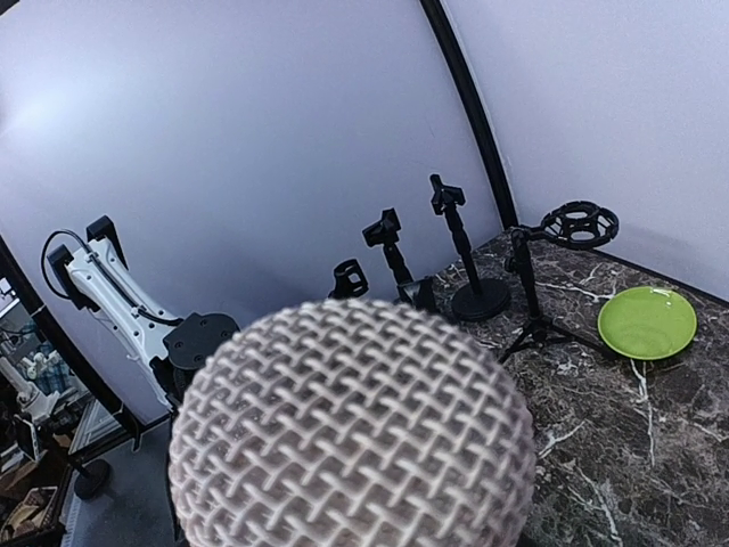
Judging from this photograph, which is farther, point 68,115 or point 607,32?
point 68,115

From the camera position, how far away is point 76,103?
0.540 meters

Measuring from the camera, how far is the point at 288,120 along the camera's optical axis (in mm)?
687

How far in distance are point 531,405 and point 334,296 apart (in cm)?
31.5

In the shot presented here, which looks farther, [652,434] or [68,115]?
[68,115]

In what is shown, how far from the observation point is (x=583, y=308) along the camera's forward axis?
543 mm

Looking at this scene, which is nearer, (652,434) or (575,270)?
(652,434)

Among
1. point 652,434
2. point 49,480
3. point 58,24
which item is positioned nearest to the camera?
point 652,434

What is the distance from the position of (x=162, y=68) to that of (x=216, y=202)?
0.903 feet

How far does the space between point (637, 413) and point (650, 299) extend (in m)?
0.200

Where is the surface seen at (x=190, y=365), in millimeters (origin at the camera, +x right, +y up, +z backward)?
(-111, -62, -245)

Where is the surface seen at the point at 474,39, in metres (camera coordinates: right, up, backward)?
(0.244, 0.475, -0.667)

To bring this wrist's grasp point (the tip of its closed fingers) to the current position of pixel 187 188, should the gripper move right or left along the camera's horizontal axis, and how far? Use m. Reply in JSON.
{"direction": "left", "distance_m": 0.307}

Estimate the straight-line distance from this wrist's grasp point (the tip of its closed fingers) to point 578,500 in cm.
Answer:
37.1

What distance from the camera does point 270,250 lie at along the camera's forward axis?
75.2 cm

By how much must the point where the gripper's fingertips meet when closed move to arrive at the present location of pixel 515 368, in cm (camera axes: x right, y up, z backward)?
(23.0, -8.3, -42.2)

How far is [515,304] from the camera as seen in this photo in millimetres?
630

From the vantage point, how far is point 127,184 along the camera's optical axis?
2.038 feet

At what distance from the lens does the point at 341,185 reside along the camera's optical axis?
2.491 ft

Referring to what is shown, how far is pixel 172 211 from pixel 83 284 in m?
0.334

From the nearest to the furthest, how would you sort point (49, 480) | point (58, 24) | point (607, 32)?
point (607, 32)
point (58, 24)
point (49, 480)

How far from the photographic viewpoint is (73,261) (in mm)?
361

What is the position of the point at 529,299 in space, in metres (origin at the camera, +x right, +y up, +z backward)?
(0.231, -0.033, -0.480)

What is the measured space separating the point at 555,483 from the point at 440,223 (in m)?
0.619

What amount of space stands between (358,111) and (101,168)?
1.650ft

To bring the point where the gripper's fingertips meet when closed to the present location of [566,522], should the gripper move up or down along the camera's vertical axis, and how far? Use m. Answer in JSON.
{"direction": "down", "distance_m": 0.200}

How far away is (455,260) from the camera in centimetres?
90.3
